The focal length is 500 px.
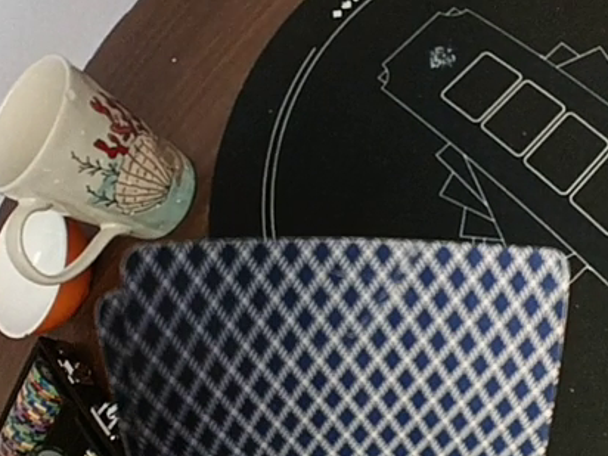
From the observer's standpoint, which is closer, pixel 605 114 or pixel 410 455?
pixel 410 455

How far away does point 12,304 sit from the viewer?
37.8 cm

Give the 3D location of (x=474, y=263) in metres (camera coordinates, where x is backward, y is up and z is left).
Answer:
(-0.060, -0.004, -0.022)

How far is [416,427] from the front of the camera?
0.200 feet

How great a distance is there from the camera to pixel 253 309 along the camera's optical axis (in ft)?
0.197

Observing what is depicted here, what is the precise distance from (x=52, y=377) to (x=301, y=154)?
0.255 m

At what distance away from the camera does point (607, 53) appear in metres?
0.260

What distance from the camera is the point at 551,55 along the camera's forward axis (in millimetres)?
277

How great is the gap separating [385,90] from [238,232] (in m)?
0.139

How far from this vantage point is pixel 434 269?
0.060 meters

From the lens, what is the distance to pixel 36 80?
11.47 inches

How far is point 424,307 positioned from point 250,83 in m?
0.346

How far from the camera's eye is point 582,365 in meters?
0.222

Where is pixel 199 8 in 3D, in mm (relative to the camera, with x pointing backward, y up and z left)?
(-444, 212, 104)

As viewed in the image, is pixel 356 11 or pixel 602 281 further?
pixel 356 11

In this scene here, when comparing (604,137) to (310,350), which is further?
(604,137)

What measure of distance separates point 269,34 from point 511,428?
1.256ft
